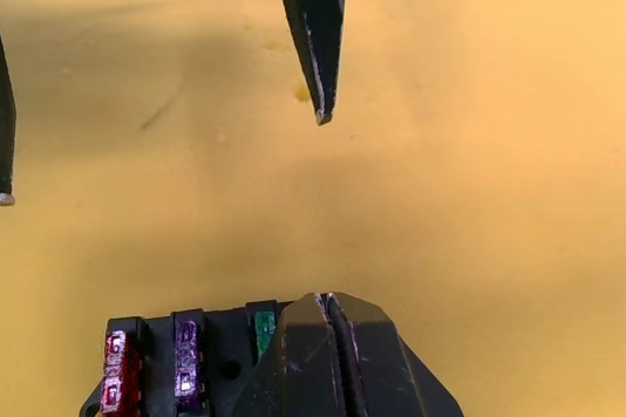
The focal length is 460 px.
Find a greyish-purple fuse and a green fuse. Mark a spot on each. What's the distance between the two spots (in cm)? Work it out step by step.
Greyish-purple fuse: at (186, 329), depth ≈ 11.0 cm
Green fuse: at (265, 318), depth ≈ 11.2 cm
Difference across the image ≈ 1.9 cm
Depth difference = 11.2 - 11.0 = 0.2 cm
Total distance = √(difference across the image² + depth difference²) = √(1.9² + 0.2²) = 1.9 cm
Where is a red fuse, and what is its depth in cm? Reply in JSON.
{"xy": [122, 394], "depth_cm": 10.4}
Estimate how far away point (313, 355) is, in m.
0.07
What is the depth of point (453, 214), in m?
0.14
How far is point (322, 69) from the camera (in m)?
0.11
